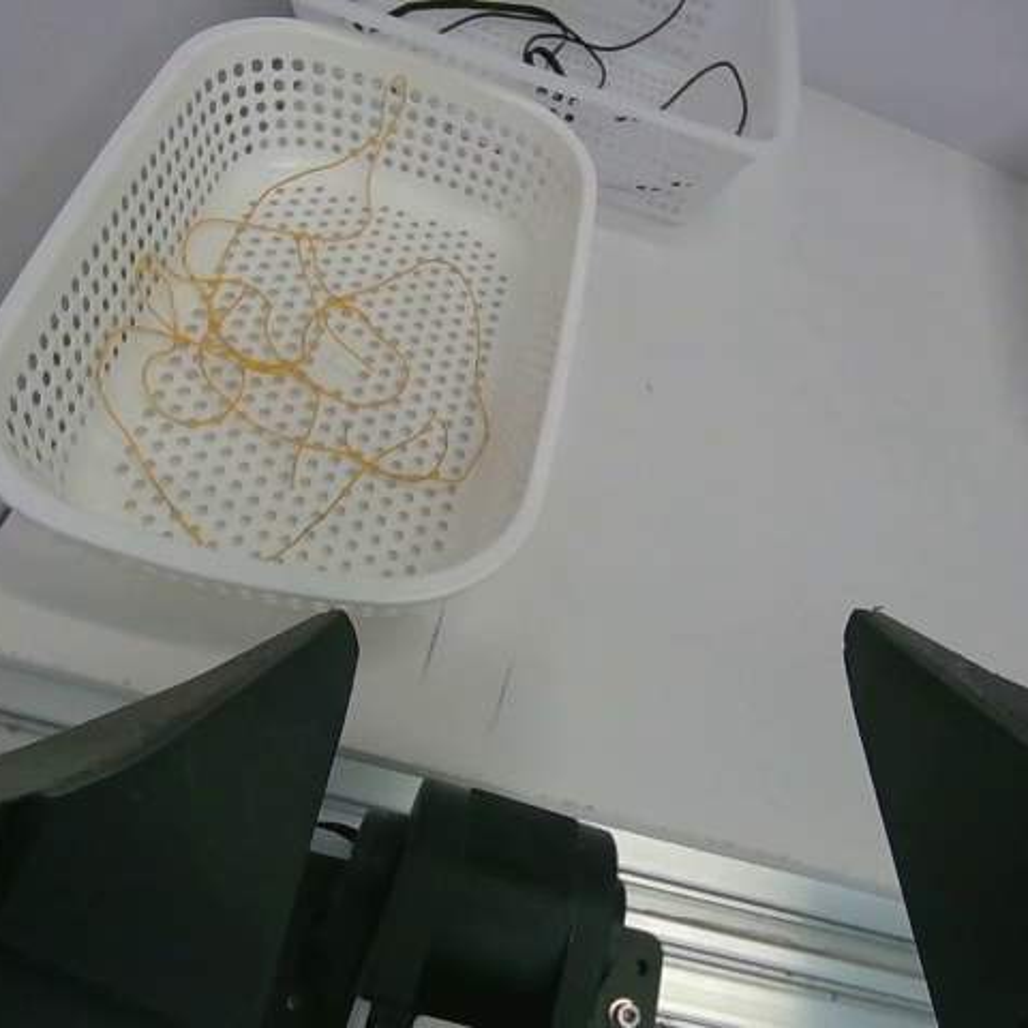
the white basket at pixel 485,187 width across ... 24.5 centimeters.
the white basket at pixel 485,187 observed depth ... 55.8 centimeters.
